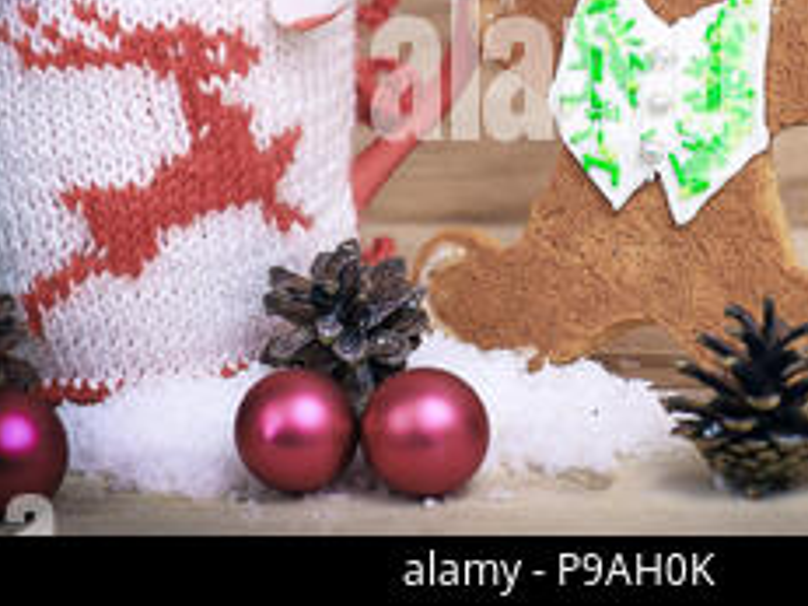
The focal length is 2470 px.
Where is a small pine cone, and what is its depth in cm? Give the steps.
Position in the image: (344, 320)
Opposite edges: (267, 313), (424, 324)
Span in the image = √((424 − 267)² + (324 − 313)²) = 157 px
True span ≈ 3.2 cm
Depth = focal length × true span ÷ span in the image = 2470 × 3.2 ÷ 157 = 50.3 cm
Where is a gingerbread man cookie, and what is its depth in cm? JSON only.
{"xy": [683, 89], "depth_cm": 52.2}
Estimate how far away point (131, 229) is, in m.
0.501
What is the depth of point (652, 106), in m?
0.523
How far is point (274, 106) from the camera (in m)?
0.510
